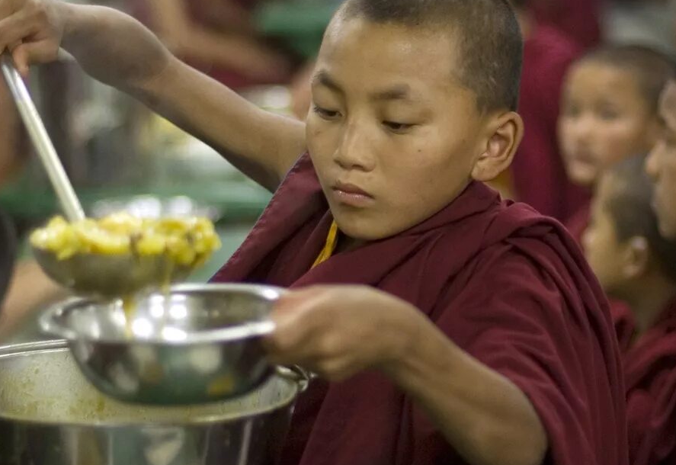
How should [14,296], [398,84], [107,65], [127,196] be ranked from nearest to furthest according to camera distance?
[398,84] → [107,65] → [14,296] → [127,196]

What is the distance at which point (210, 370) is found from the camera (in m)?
1.27

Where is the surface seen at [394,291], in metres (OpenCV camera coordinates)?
(0.06, 0.06, 1.65)

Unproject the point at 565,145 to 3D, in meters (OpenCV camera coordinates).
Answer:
(0.55, -0.21, 3.64)

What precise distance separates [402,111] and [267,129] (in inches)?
20.8

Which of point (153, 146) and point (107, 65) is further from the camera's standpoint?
point (153, 146)

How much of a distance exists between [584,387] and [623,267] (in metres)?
1.32

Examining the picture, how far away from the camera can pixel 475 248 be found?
1651 mm

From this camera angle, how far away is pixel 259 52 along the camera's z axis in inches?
335

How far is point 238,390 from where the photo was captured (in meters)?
1.31

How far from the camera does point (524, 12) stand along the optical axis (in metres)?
4.44

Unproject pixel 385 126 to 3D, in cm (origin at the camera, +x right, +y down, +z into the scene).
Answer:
(5, -12, 165)

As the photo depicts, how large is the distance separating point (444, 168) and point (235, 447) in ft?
1.47

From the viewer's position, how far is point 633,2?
8.93 meters

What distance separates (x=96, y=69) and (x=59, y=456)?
2.84 feet

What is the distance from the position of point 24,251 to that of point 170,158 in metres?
0.56

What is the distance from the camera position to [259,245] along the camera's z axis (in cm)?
186

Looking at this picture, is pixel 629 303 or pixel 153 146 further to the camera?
pixel 153 146

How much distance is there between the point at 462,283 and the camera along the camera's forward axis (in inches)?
64.4

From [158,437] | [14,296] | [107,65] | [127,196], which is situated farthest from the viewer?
[127,196]

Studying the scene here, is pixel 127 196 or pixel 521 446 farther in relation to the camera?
pixel 127 196

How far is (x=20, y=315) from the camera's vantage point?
9.14ft

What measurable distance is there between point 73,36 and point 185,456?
83 centimetres
